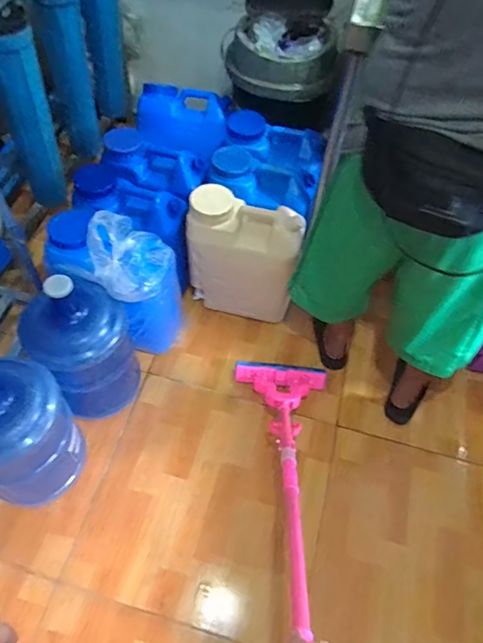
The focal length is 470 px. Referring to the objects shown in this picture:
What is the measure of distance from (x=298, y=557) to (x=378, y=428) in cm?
77.4

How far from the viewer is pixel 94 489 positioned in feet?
4.198

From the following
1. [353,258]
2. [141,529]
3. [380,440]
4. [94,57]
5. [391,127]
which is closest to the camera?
[391,127]

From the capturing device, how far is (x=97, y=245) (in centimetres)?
117.6

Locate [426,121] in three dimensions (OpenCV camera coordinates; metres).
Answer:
(0.282, -0.306, 0.724)

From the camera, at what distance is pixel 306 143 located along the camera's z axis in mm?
1569

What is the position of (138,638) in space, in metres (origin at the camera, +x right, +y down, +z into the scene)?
(-0.249, 0.767, 1.114)

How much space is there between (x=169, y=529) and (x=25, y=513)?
387 mm

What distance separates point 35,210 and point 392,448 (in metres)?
1.439

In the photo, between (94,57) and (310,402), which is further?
(94,57)

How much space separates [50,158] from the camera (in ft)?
4.845

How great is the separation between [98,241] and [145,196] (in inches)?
10.68

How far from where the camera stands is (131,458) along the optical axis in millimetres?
1340

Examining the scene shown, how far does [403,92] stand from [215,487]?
1.064 metres

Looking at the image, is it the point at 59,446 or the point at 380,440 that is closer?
the point at 59,446

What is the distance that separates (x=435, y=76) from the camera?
0.700 metres

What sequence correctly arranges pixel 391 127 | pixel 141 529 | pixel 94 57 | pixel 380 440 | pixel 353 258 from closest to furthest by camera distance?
1. pixel 391 127
2. pixel 353 258
3. pixel 141 529
4. pixel 380 440
5. pixel 94 57

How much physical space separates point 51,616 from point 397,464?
3.299 feet

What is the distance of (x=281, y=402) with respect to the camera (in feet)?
4.316

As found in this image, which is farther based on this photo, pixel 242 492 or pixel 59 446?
pixel 242 492

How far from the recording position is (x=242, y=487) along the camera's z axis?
1.347 m

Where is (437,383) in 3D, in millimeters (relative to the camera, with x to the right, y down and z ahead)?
(629, 199, 1514)

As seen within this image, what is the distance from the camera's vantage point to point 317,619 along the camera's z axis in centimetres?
119.6
